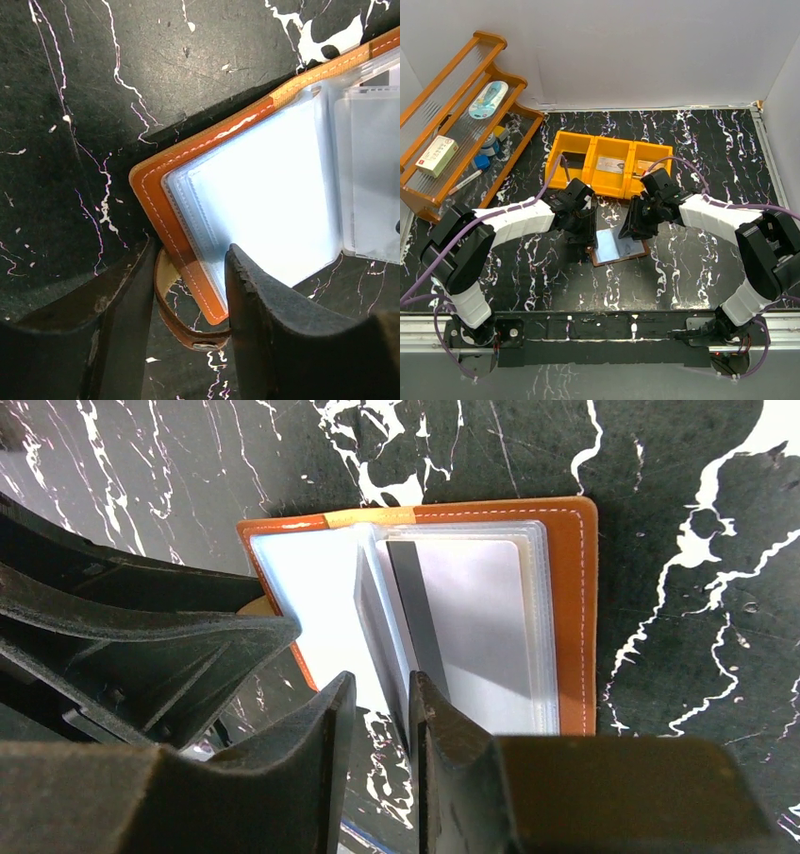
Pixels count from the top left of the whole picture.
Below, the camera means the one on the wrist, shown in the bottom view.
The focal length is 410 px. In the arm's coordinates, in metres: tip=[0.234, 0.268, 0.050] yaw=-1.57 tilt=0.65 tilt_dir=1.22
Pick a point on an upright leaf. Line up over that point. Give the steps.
Upright leaf: pixel (370, 617)
Going straight down, the gripper lands at: (418, 641)
Offset right in the picture ≈ -0.014 m
Offset up in the picture ≈ 0.013 m
Picture right, in the arm's axes = (cos(yaw), sin(yaw)) = (cos(-1.57), sin(-1.57)) = (0.001, -1.000)
Picture up, in the arm's axes = (-sin(yaw), cos(yaw)) = (1.000, 0.001)
Move = offset right × picture right + offset up × picture up = -0.014 × (0.001, -1.000) + 0.013 × (1.000, 0.001) = (0.013, 0.014) m
New position = tip + move = (0.234, 0.268) + (0.013, 0.014) = (0.247, 0.282) m
Distance to move = √(0.013² + 0.014²) = 0.019 m
Lined up before moving (within 0.02 m)? 0.019 < 0.02, so yes
